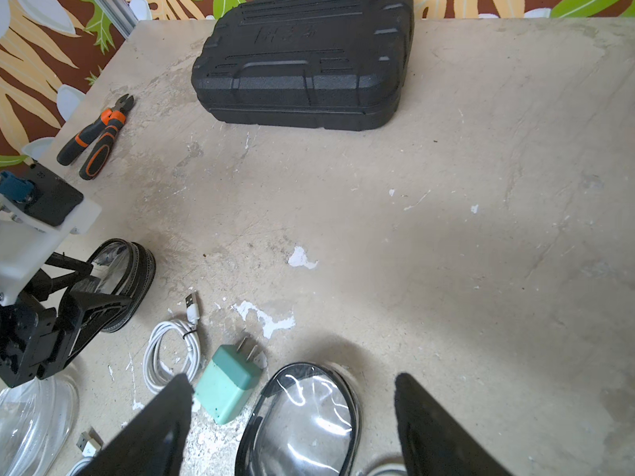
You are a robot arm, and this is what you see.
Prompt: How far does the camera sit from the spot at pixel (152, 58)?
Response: 474 millimeters

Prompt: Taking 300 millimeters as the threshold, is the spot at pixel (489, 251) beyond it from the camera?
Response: no

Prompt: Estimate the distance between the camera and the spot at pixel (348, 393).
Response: 199 millimeters

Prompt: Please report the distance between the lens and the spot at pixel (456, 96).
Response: 300 millimeters

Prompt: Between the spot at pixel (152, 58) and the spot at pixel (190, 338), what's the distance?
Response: 500 millimeters

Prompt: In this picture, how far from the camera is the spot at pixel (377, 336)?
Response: 233 millimeters

